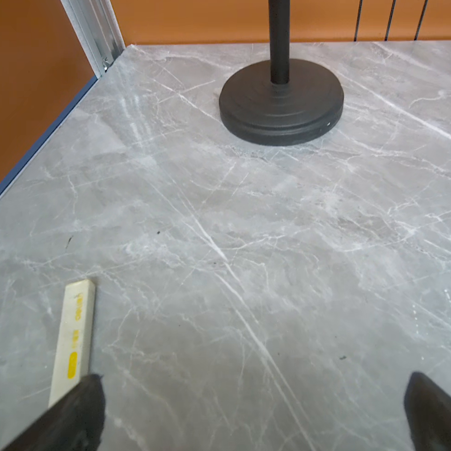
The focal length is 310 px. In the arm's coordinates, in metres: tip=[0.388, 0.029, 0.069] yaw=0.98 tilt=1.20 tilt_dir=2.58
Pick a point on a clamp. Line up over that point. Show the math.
Clamp: at (282, 106)
Spot straight below the gripper: (261, 430)
Gap right in the picture ≈ 0.022 m
Gap up in the picture ≈ 0.204 m
Picture right, in the arm's axes = (cos(yaw), sin(yaw)) = (cos(0.98), sin(0.98)) = (0.557, 0.830)
Picture up, in the arm's axes = (-sin(yaw), cos(yaw)) = (-0.830, 0.557)
Move = gap right · picture right + gap up · picture up = 0.022 · (0.557, 0.830) + 0.204 · (-0.830, 0.557) = (-0.157, 0.132) m
New position = tip + move = (0.388, 0.029) + (-0.157, 0.132) = (0.231, 0.161) m
Length of the move = √((-0.157)² + 0.132²) = 0.205 m
Already lined up (within 0.02 m)? 0.205 ≥ 0.02, so no
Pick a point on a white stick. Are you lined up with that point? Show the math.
White stick: at (74, 335)
Spot straight below the gripper: (261, 430)
Gap right in the picture ≈ -0.097 m
Gap up in the picture ≈ 0.040 m
Picture right, in the arm's axes = (cos(yaw), sin(yaw)) = (cos(0.98), sin(0.98)) = (0.557, 0.830)
Picture up, in the arm's axes = (-sin(yaw), cos(yaw)) = (-0.830, 0.557)
Move = gap right · picture right + gap up · picture up = -0.097 · (0.557, 0.830) + 0.040 · (-0.830, 0.557) = (-0.087, -0.058) m
New position = tip + move = (0.388, 0.029) + (-0.087, -0.058) = (0.301, -0.029) m
Length of the move = √((-0.087)² + (-0.058)²) = 0.105 m
Lined up (within 0.02 m)? 0.105 ≥ 0.02, so no
